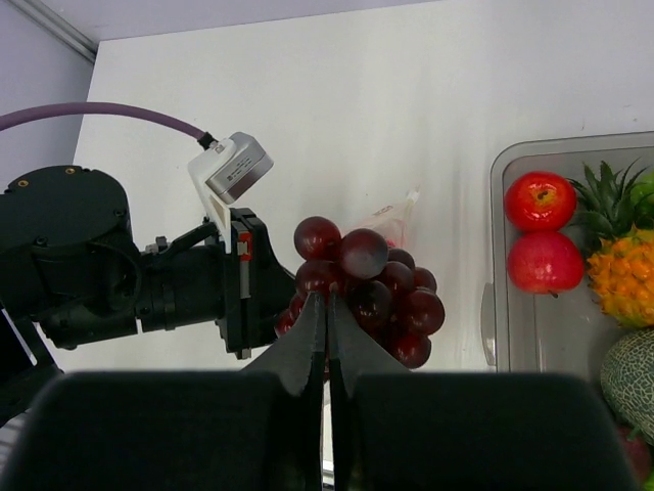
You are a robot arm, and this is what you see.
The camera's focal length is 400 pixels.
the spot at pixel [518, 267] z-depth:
47 centimeters
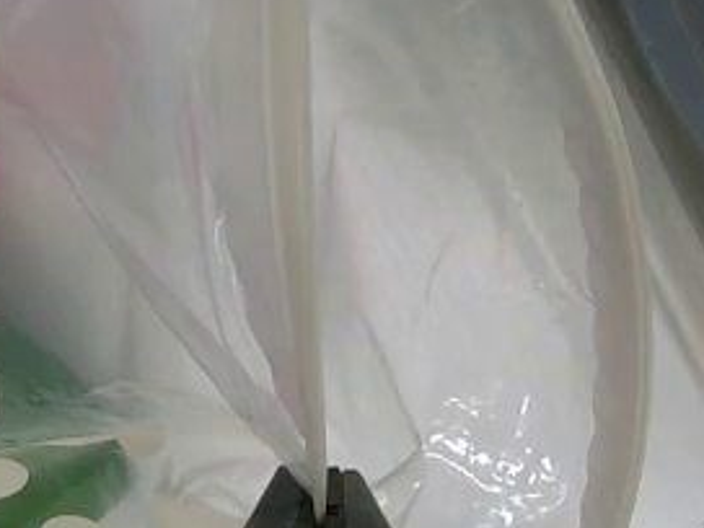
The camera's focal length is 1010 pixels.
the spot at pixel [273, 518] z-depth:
12 centimeters
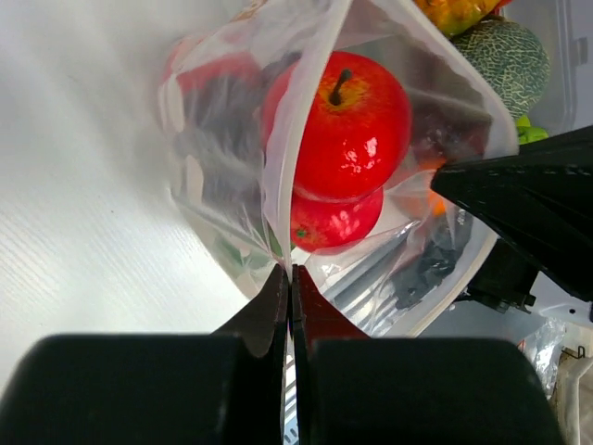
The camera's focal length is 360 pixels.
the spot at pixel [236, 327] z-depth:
8 centimeters
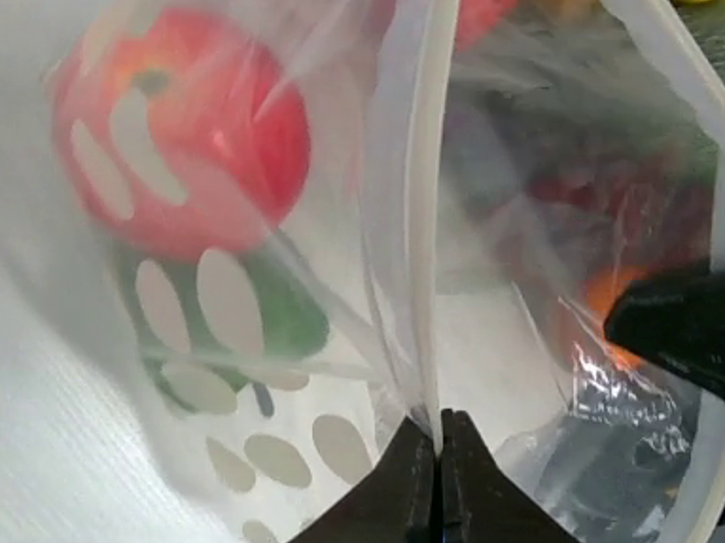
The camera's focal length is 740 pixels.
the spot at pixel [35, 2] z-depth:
34 centimeters
